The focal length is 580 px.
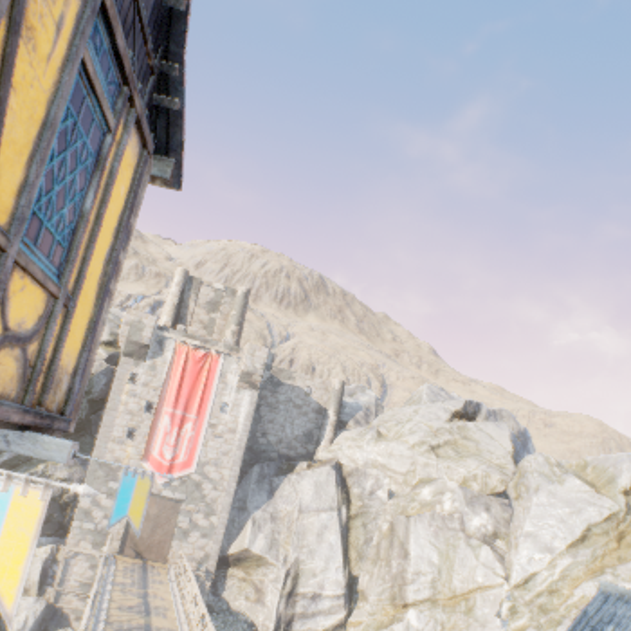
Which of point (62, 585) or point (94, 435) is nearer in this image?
point (62, 585)

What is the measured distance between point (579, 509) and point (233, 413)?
68.9 ft

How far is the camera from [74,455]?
4692 millimetres

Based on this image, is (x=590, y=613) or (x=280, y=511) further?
(x=280, y=511)

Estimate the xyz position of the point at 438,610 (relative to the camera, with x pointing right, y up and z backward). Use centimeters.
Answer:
(657, -1584, -2958)

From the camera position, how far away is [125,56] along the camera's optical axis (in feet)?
15.4

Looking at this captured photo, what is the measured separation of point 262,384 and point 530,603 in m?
20.0

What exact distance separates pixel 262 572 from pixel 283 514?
3942 mm

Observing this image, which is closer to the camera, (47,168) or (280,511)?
(47,168)

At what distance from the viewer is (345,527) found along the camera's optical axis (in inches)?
1423

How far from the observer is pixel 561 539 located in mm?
29626

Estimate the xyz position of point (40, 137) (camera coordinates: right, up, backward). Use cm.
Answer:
(-171, 108, -366)

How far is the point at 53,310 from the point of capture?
438 cm

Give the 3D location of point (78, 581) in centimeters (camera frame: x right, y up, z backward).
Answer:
(-1404, -1578, -3218)

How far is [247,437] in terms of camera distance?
131 ft

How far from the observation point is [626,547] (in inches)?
1157

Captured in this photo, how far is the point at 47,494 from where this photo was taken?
214 cm

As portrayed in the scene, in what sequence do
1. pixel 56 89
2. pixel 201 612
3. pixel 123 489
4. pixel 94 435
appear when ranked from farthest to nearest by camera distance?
pixel 94 435 → pixel 201 612 → pixel 123 489 → pixel 56 89

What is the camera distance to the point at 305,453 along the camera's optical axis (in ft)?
134

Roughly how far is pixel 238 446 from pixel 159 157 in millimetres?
31865

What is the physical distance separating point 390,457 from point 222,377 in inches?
497

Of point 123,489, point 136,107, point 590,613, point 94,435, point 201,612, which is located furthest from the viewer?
point 94,435

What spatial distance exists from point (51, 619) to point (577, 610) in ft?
92.9
